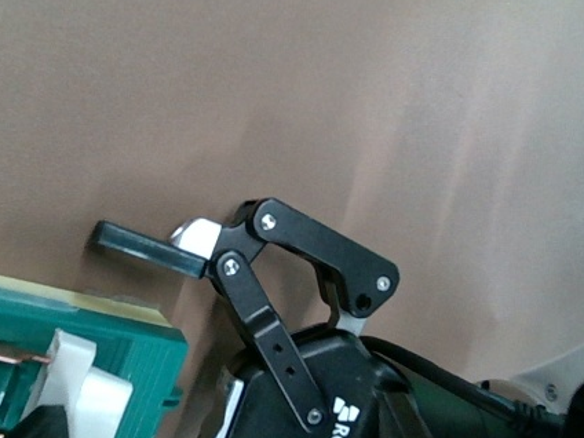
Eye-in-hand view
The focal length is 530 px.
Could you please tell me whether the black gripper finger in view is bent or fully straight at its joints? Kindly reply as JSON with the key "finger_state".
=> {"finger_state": "bent"}
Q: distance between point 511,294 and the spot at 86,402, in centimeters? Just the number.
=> 26.7
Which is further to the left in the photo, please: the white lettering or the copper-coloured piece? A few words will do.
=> The copper-coloured piece
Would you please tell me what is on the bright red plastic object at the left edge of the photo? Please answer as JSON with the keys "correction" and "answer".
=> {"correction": "The plastic object at the left edge is green, not red.", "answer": "There are white parts on it."}
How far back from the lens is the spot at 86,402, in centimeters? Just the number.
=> 15.0
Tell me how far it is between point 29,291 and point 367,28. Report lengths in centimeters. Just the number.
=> 16.7
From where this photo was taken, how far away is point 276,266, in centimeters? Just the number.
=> 22.6
